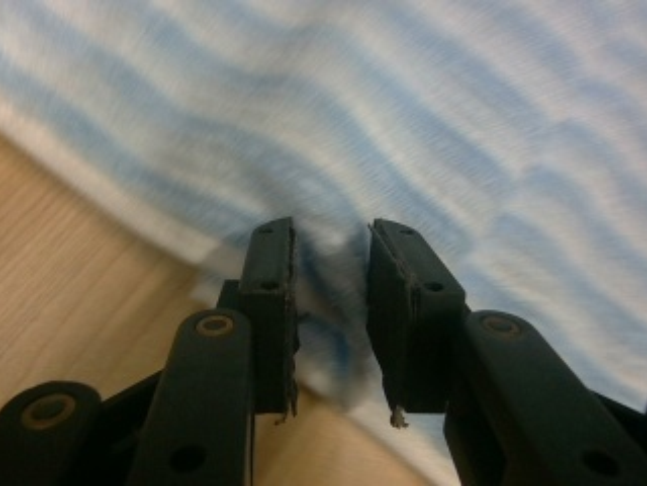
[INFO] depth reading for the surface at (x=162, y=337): 11.6 cm
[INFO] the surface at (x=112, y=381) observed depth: 11.4 cm
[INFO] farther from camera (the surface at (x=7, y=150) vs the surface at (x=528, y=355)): The surface at (x=7, y=150)
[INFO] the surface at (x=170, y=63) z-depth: 12.7 cm
